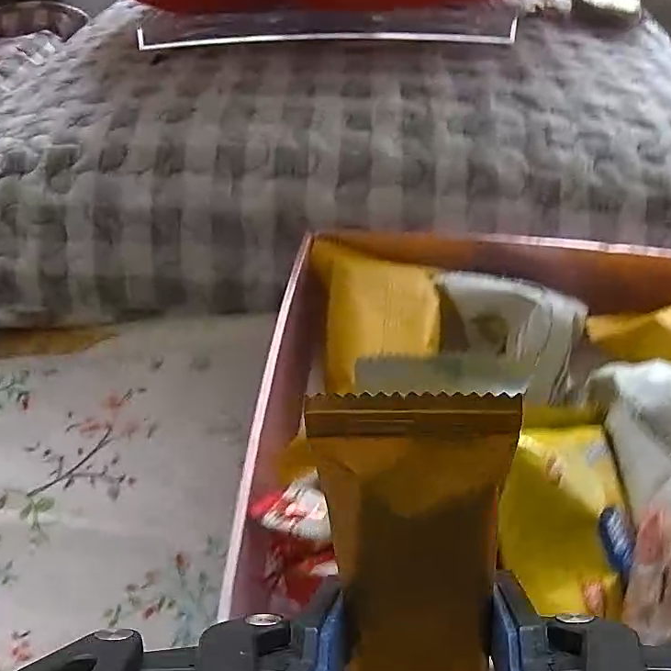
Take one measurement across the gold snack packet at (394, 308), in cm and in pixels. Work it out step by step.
Physical size ≈ 4.4 cm
Edges: (326, 316), (439, 303)
Size in the image = √((439 − 326)² + (316 − 303)²) = 114 px
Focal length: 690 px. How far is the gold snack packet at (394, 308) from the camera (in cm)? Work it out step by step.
Depth = focal length × physical size ÷ size in the image = 690 × 4.4 ÷ 114 = 26.6 cm
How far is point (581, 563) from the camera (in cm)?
19.8
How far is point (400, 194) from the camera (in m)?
0.31
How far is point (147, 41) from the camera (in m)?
0.35
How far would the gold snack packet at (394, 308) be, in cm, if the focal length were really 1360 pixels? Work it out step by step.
Depth = focal length × physical size ÷ size in the image = 1360 × 4.4 ÷ 114 = 52.5 cm
